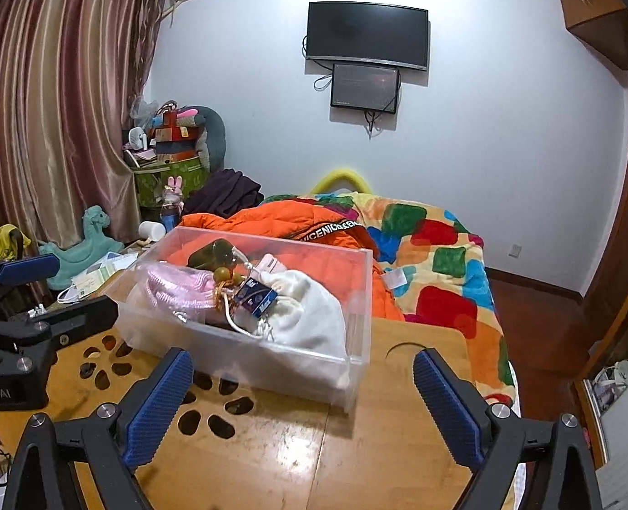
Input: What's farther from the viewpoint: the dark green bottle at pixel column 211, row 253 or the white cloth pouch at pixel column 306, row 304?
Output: dark green bottle
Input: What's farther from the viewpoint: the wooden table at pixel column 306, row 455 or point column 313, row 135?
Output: point column 313, row 135
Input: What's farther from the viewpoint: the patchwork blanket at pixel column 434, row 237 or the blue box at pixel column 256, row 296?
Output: patchwork blanket
